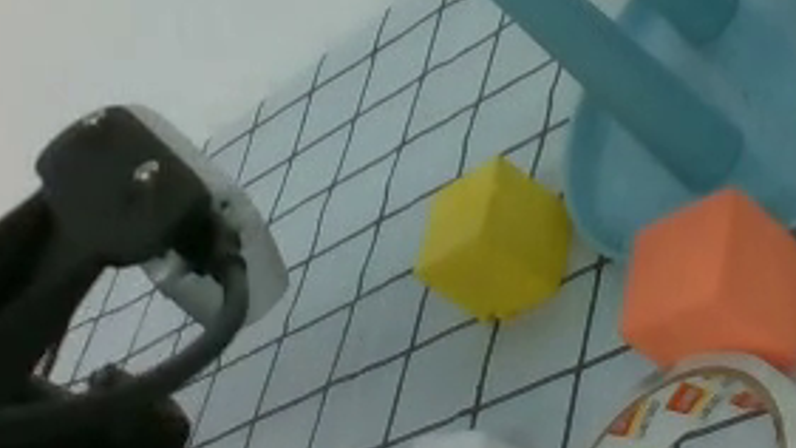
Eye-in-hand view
Q: How wide do my fingers need to spread to hold the yellow cube at (497, 233), in cm? Digits only.
A: 4.6
Q: Report the depth value at the yellow cube at (497, 233). [cm] Digits only.
A: 47.4
